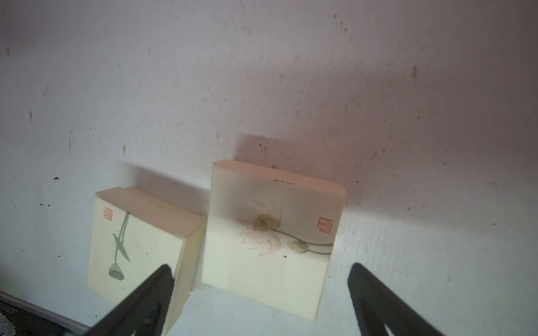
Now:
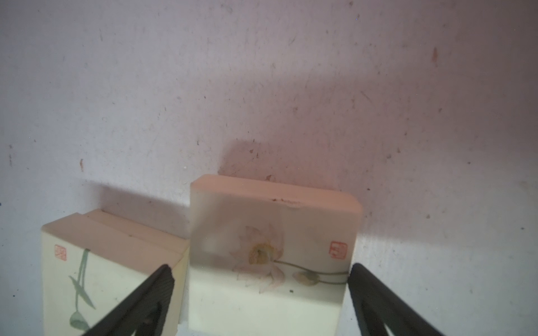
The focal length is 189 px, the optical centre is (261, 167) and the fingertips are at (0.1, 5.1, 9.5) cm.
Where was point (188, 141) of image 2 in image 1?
[210, 134]
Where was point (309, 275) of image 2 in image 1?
[300, 244]
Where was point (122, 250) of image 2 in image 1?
[154, 216]
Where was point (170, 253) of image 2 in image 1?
[189, 223]
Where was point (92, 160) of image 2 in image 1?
[132, 146]
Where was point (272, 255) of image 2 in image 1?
[271, 225]
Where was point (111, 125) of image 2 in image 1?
[150, 118]
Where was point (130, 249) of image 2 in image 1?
[160, 216]
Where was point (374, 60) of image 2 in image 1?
[363, 74]
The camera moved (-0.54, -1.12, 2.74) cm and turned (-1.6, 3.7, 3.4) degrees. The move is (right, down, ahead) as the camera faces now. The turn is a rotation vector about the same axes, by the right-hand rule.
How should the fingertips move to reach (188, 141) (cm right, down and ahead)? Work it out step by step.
Same point in image 1: (210, 134)
Lens distortion: small, but non-square pixels can throw off triangulation
Estimated depth: about 13.3 cm
Right of the camera = (x - centre x) * depth / focal length = (188 - 261) * 13.3 / 189 = -5.1 cm
Down from the camera = (y - centre y) * depth / focal length = (141 - 167) * 13.3 / 189 = -1.8 cm
Offset = (right, down, depth) - fingertips = (-5.1, -1.8, 13.3) - (0.1, 5.1, 9.5) = (-5.2, -6.9, 3.8) cm
Between the fingers? no
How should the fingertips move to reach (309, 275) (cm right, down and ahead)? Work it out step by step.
Same point in image 1: (300, 244)
Lens distortion: small
Without the rotation = (300, 244) rotated by (1.6, -3.7, -3.4) degrees = (291, 235)
Shift in y = 235 - 275 = -40 px
Pixels from centre = 235 - 167 = 68 px
Depth = (focal length * move down - pixels from centre * move ahead) / shift = (189 * (-1.12) - 68 * 2.74) / (-40) = (-211.68 - 186.32) / (-40) = -398 / (-40) = 9.9 cm
Right of the camera: about 2.6 cm
Down from the camera: about 5.3 cm
Offset = (right, down, depth) - fingertips = (2.6, 5.3, 9.9) - (0.1, 5.1, 9.5) = (2.5, 0.2, 0.4) cm
Between the fingers? maybe
